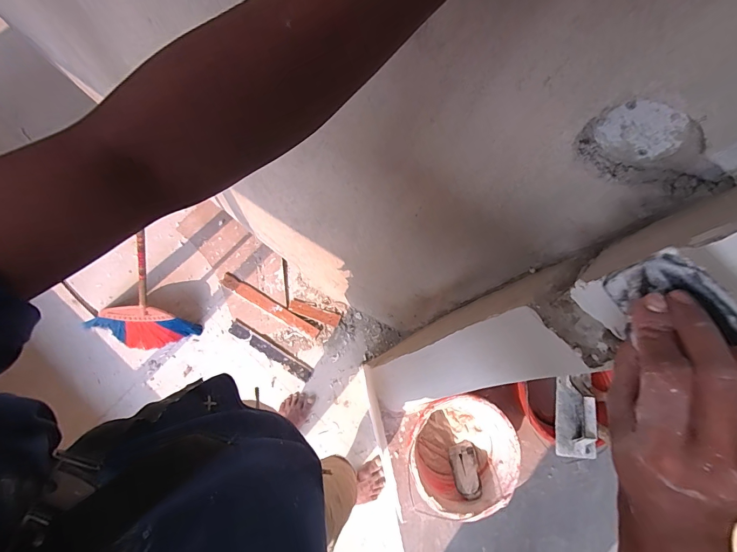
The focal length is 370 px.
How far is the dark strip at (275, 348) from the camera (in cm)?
135.9
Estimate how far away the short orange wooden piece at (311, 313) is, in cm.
140.7
